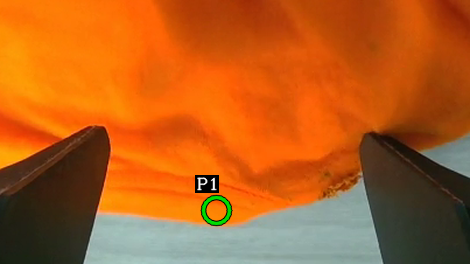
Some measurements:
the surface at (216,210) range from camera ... 18.6 cm
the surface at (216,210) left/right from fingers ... 0.7 cm to the left
